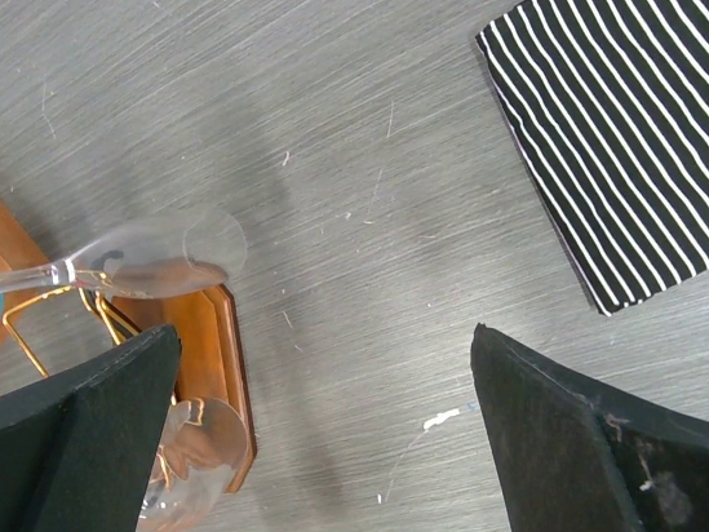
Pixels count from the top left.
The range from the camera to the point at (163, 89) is 17.8 inches.
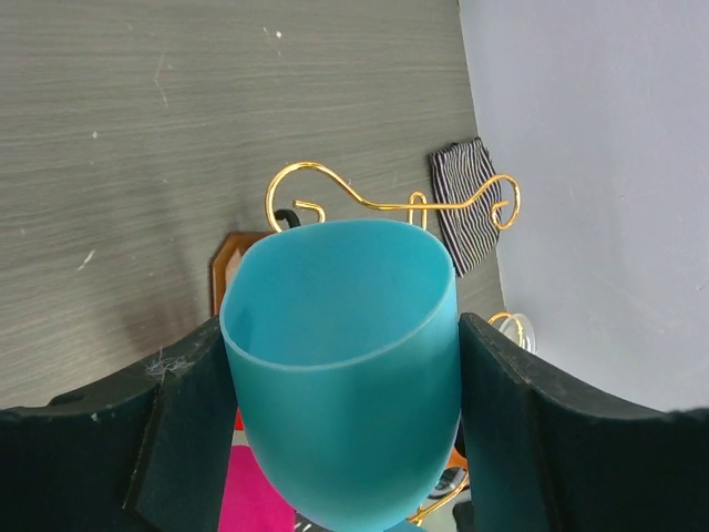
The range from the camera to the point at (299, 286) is 6.0 inches.
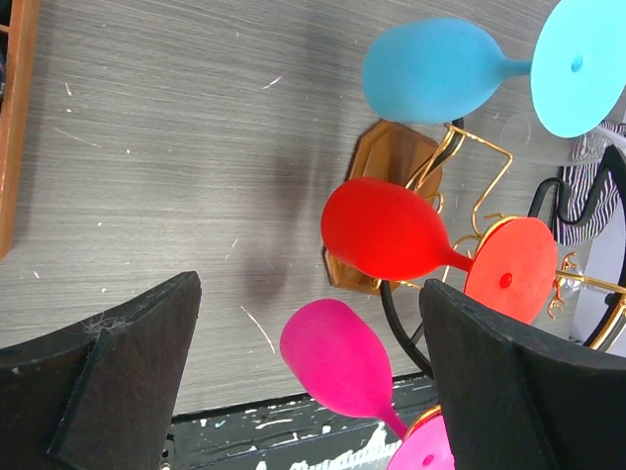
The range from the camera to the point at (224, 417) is 18.2 inches.
